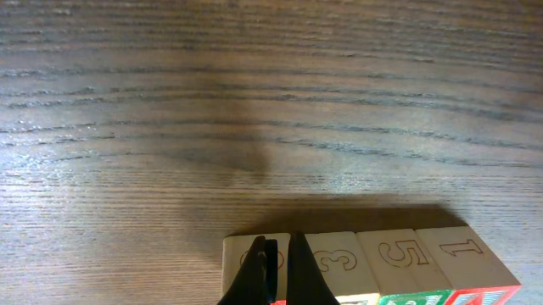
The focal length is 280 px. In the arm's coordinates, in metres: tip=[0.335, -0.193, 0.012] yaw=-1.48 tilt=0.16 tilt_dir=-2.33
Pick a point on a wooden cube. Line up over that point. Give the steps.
Wooden cube: pixel (340, 257)
Where the gripper would land: (264, 206)
Error right in the image ≈ 0.030 m
Error up in the image ≈ -0.020 m
Image right, in the arm's axes = (cos(yaw), sin(yaw)) = (cos(-1.48), sin(-1.48)) = (0.091, -0.996)
Image up, in the arm's axes = (-sin(yaw), cos(yaw)) = (0.996, 0.091)
Move = error right * image right + error up * image up = 0.030 * (0.091, -0.996) + (-0.020) * (0.996, 0.091) = (-0.017, -0.032) m
New position = tip + move = (0.335, -0.193) + (-0.017, -0.032) = (0.318, -0.225) m
Distance to move = sqrt((-0.017)^2 + (-0.032)^2) = 0.036 m
Already lined up (within 0.02 m)? 0.036 >= 0.02, so no
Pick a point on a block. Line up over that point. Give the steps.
Block: pixel (413, 284)
Where the gripper would land: (264, 206)
Error right in the image ≈ 0.057 m
Error up in the image ≈ -0.023 m
Image right, in the arm's axes = (cos(yaw), sin(yaw)) = (cos(-1.48), sin(-1.48)) = (0.091, -0.996)
Image up, in the arm's axes = (-sin(yaw), cos(yaw)) = (0.996, 0.091)
Move = error right * image right + error up * image up = 0.057 * (0.091, -0.996) + (-0.023) * (0.996, 0.091) = (-0.018, -0.059) m
New position = tip + move = (0.335, -0.193) + (-0.018, -0.059) = (0.317, -0.252) m
Distance to move = sqrt((-0.018)^2 + (-0.059)^2) = 0.062 m
Already lined up (within 0.02 m)? 0.062 >= 0.02, so no
